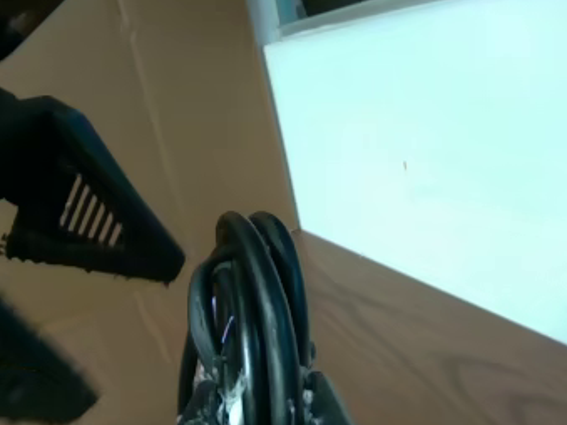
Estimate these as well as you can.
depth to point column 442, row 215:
68.6 cm
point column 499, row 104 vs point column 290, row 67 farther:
point column 290, row 67
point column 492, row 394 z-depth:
51.7 cm
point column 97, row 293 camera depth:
91.5 cm
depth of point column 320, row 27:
83.1 cm
